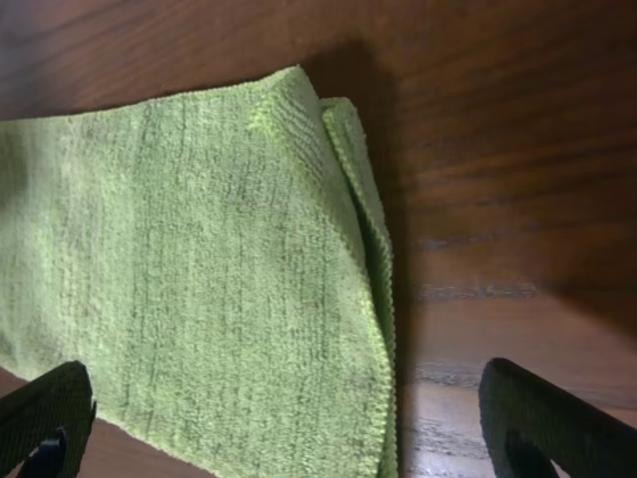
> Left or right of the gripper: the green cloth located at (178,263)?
Left
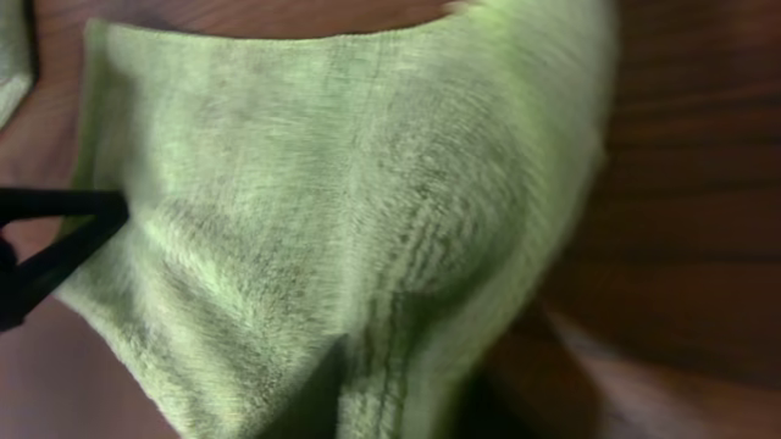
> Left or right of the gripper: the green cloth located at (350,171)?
Left
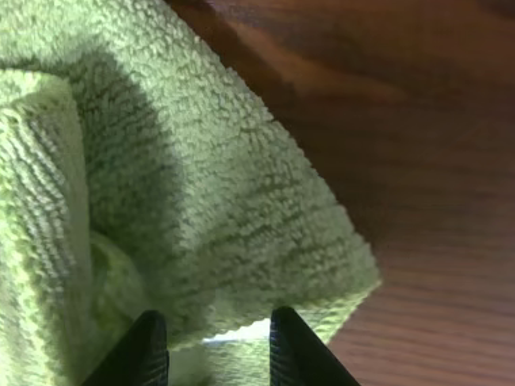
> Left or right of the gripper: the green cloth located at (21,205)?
Left
